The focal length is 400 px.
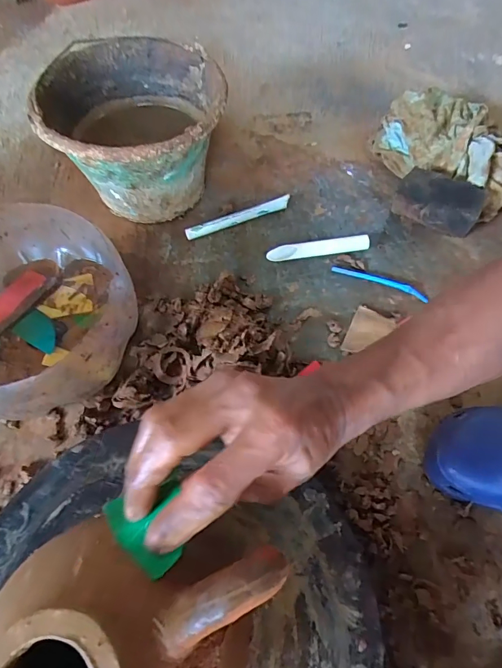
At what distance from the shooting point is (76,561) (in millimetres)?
208

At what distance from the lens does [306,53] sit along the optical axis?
32.63 inches

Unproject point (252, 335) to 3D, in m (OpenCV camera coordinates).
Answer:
(0.002, 0.002, 0.504)

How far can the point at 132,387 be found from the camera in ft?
1.55

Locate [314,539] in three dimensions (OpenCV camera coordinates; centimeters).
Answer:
(5.5, 17.8, 34.8)

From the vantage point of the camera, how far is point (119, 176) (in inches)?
21.01

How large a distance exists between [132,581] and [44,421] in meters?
0.35

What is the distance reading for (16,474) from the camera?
46.0 cm

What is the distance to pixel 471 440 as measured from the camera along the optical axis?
43.4 cm

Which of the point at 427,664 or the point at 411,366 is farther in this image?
the point at 427,664

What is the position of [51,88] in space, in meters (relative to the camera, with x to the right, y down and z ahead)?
(-0.282, -0.347, 0.570)

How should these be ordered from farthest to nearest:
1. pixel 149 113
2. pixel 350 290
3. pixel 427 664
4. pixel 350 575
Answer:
pixel 149 113, pixel 350 290, pixel 427 664, pixel 350 575

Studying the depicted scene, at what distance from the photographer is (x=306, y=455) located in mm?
230

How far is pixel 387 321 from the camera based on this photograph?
1.754 feet

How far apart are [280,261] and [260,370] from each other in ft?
0.65

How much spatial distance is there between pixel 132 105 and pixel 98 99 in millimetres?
51

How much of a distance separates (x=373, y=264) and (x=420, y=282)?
71 millimetres

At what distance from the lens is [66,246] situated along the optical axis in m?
0.55

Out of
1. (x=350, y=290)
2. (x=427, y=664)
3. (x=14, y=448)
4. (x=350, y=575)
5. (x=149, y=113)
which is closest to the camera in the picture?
(x=350, y=575)

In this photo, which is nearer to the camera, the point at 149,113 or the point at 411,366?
the point at 411,366

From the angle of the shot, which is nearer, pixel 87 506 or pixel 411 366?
pixel 411 366

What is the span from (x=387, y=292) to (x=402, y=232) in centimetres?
12.0

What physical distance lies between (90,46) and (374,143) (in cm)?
47.5
